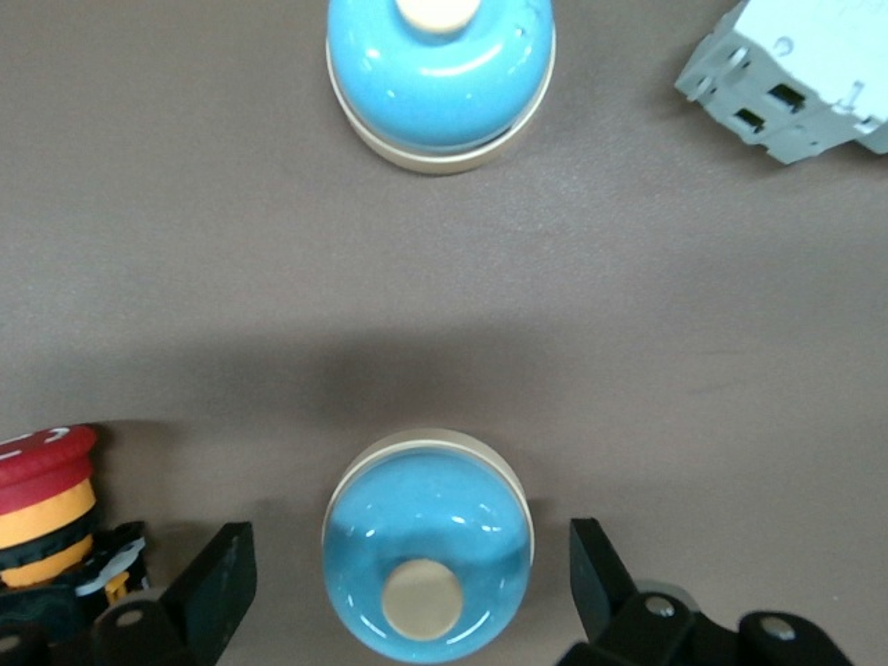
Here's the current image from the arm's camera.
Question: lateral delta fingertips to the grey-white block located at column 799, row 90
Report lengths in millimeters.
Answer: 96 millimeters right

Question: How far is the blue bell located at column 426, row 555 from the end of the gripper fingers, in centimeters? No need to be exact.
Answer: 3 centimeters

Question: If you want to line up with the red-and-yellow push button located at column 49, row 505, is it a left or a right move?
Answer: Left

